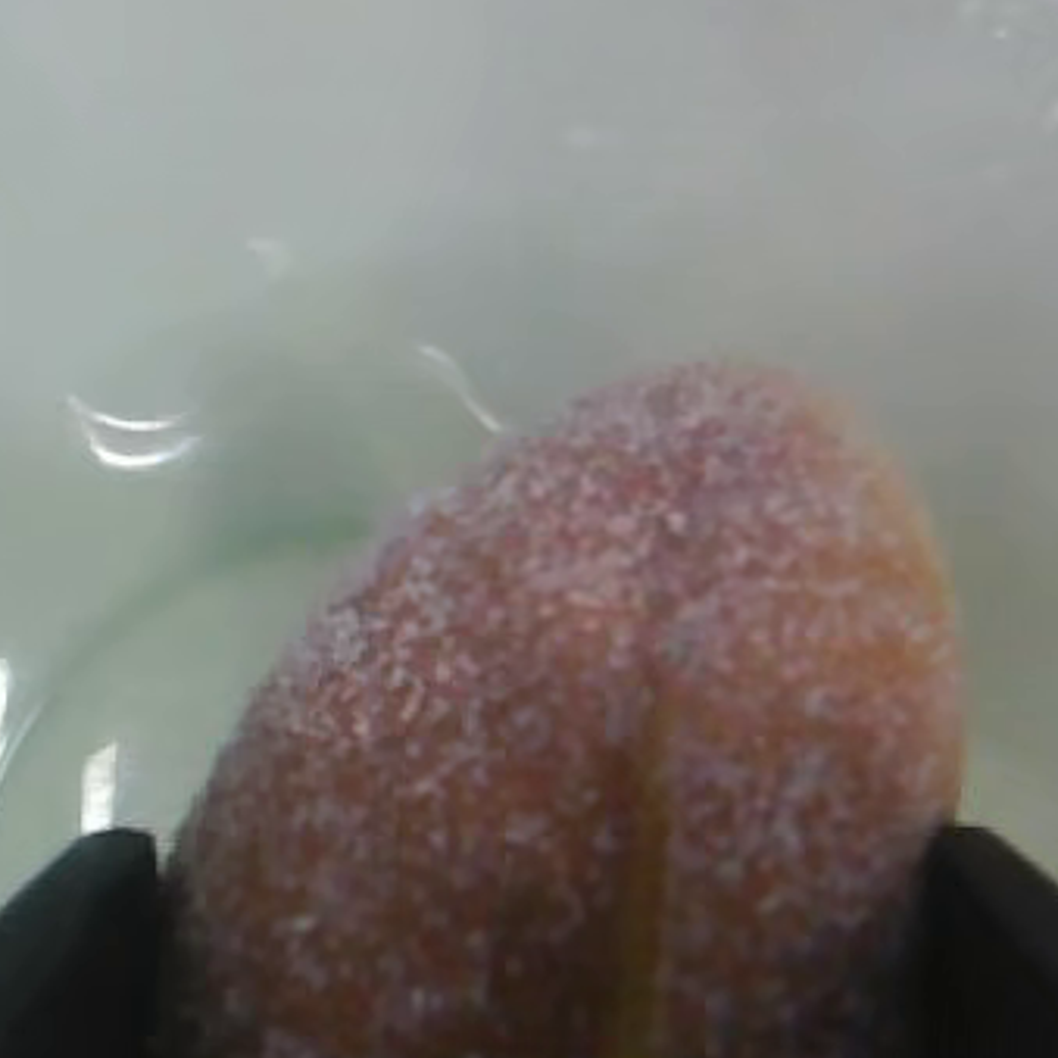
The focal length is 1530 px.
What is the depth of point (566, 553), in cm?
10.5
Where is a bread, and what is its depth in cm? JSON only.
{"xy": [538, 1006], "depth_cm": 9.6}
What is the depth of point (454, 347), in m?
0.17
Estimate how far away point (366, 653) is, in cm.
10.6
